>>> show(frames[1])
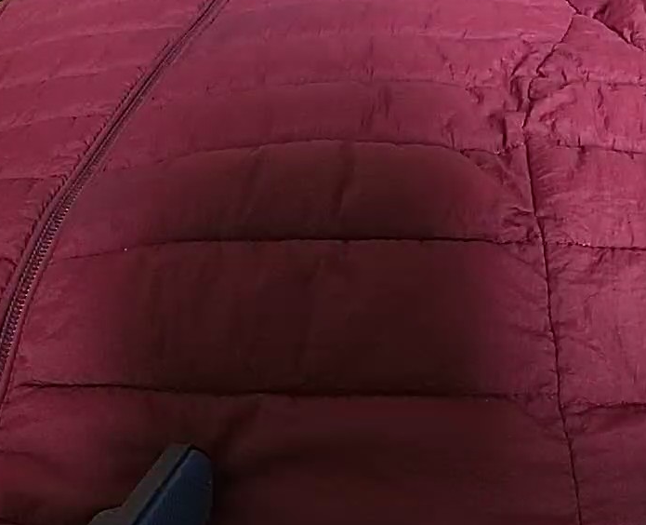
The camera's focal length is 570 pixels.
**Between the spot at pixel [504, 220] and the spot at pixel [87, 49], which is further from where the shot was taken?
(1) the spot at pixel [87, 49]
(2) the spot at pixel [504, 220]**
(1) the spot at pixel [87, 49]

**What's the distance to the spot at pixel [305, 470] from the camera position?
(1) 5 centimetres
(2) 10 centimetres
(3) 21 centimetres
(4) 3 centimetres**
(2) 10 centimetres

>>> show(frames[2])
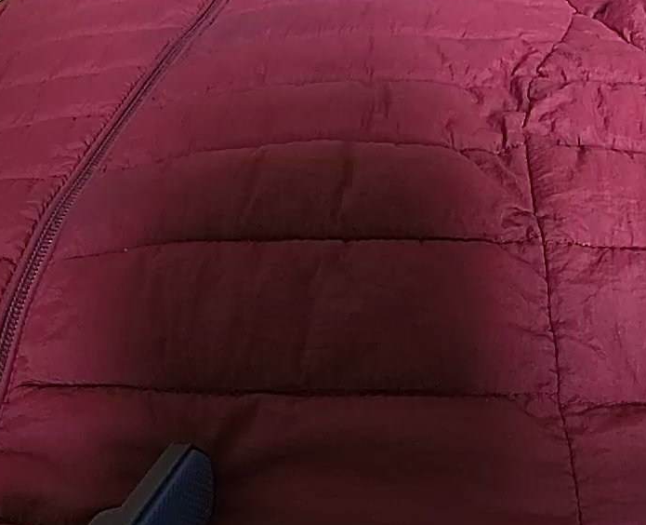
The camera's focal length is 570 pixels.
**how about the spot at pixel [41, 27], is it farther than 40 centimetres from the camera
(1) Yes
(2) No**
(2) No

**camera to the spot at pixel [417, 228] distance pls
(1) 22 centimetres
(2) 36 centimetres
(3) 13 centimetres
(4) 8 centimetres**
(3) 13 centimetres

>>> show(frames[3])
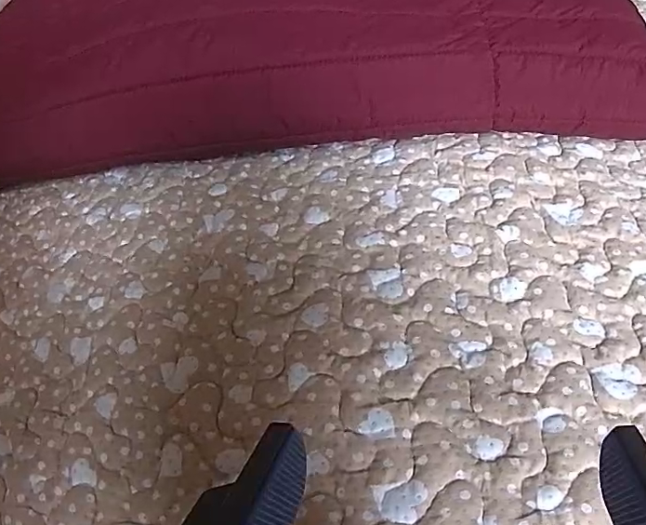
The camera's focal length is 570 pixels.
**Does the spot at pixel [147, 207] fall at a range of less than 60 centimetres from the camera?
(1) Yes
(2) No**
(1) Yes

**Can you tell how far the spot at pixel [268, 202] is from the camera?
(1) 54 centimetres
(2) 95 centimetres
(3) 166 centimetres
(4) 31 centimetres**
(4) 31 centimetres

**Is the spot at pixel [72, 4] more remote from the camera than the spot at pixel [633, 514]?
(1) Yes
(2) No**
(1) Yes

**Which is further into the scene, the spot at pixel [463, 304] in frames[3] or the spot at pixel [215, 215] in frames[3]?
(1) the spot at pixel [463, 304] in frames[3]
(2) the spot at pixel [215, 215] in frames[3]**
(2) the spot at pixel [215, 215] in frames[3]

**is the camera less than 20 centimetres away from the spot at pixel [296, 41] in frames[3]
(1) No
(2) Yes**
(1) No

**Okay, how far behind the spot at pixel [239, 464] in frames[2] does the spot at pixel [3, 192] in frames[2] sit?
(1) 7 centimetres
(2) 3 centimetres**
(1) 7 centimetres

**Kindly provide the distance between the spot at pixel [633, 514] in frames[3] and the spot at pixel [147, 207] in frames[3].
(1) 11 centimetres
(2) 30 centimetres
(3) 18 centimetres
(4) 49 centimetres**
(2) 30 centimetres

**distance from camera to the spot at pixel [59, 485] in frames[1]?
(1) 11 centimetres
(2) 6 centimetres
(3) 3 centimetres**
(1) 11 centimetres

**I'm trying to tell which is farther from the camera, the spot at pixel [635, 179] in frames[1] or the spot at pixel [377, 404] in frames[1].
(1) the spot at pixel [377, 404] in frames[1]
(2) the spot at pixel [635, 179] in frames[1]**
(2) the spot at pixel [635, 179] in frames[1]

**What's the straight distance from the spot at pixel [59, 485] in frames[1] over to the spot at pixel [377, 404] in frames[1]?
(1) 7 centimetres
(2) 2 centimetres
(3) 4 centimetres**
(1) 7 centimetres

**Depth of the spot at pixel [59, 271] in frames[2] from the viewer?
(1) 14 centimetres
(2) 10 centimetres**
(1) 14 centimetres

